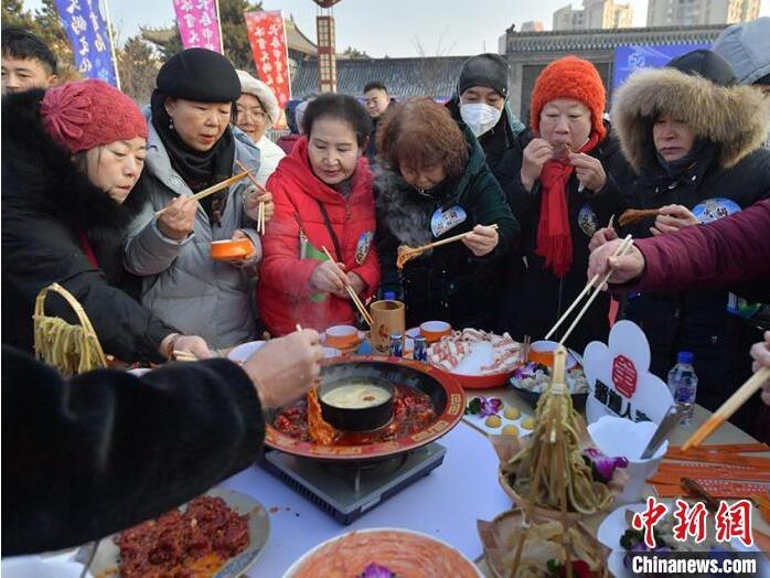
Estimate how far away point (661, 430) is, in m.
1.396
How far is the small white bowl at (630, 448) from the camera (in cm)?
162.0
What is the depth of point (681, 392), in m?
2.119
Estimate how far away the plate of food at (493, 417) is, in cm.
202.5
